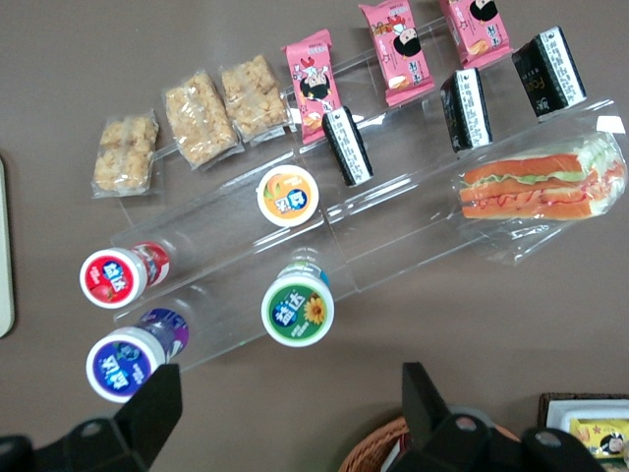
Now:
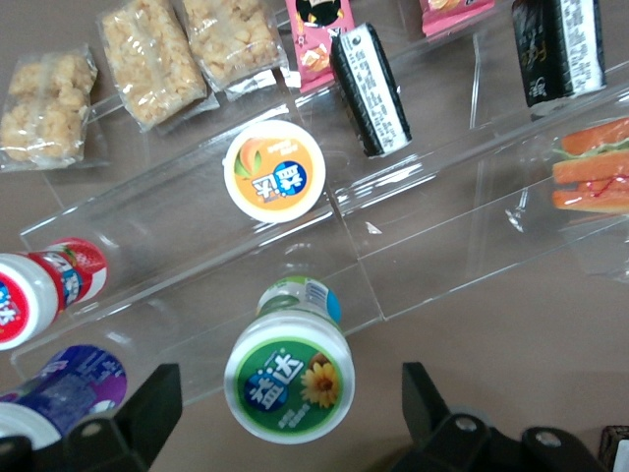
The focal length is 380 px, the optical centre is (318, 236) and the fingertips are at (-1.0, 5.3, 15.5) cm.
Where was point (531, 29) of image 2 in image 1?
[448, 106]
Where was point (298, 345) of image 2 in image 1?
[302, 288]
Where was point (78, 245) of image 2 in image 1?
[151, 246]
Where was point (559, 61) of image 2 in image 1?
[463, 127]
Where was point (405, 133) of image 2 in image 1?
[368, 171]
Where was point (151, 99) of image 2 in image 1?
[200, 148]
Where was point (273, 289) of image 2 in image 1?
[286, 267]
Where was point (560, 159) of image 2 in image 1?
[463, 187]
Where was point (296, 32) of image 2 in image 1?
[300, 103]
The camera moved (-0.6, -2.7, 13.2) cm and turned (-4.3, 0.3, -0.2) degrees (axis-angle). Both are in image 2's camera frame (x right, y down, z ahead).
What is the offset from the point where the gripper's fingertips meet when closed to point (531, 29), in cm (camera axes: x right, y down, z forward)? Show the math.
Same point in image 1: (448, 106)
Lens distortion: small
With the camera's turn undone = (448, 106) rotated by (4.3, -0.3, 0.2) degrees = (450, 74)
Parallax in x = 450 - 531 = -81 px
Pixels from centre = 450 - 318 = 132 px
Depth = (focal length * move right - pixels from centre * move ahead) / parallax = (380 * (-0.6) - 132 * 13.2) / (-81) = (-228 - 1742.4) / (-81) = -1970.4 / (-81) = 24.3 cm
Right of the camera: about 13.8 cm
Down from the camera: about -13.4 cm
From the fingertips = (right, down, depth) - fingertips = (13.8, -13.4, 24.3) - (-1.0, 5.3, 15.5) = (14.8, -18.7, 8.8) cm
Between the fingers? no
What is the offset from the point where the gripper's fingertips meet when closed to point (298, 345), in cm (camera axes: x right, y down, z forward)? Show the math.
Same point in image 1: (302, 288)
Lens distortion: small
With the camera's turn undone = (302, 288) rotated by (4.3, -0.3, 0.2) degrees = (300, 259)
Parallax in y = 259 - 345 = -86 px
Pixels from centre = 259 - 236 = 23 px
Depth = (focal length * move down - pixels from centre * move ahead) / parallax = (380 * (-2.7) - 23 * 13.2) / (-86) = (-1026 - 303.6) / (-86) = -1329.6 / (-86) = 15.5 cm
Right of the camera = (x - centre x) * depth / focal length = (298 - 318) * 15.5 / 380 = -0.8 cm
Down from the camera = (y - centre y) * depth / focal length = (345 - 236) * 15.5 / 380 = 4.4 cm
From the fingertips = (right, down, depth) - fingertips = (-0.8, 4.4, 15.5) - (-1.0, 5.3, 15.5) = (0.2, -0.9, 0.0) cm
Between the fingers? yes
